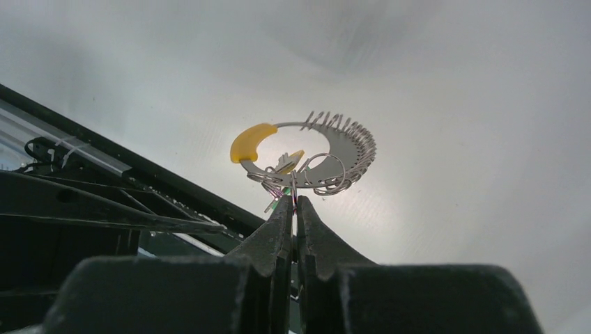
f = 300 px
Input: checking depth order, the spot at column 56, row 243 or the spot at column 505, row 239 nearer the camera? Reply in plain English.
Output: Between the spot at column 56, row 243 and the spot at column 505, row 239, the one that comes first in depth is the spot at column 56, row 243.
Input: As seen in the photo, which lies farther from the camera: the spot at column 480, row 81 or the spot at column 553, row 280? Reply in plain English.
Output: Between the spot at column 553, row 280 and the spot at column 480, row 81, the one that lies farther from the camera is the spot at column 553, row 280.
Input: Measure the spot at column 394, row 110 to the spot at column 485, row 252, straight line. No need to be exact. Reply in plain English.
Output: In the real scene, the spot at column 394, row 110 and the spot at column 485, row 252 are separated by 20 cm, point to point.
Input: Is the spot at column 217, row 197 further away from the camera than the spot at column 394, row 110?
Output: Yes.
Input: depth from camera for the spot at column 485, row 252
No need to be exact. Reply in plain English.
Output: The z-distance from the camera to the spot at column 485, row 252 is 35 cm.
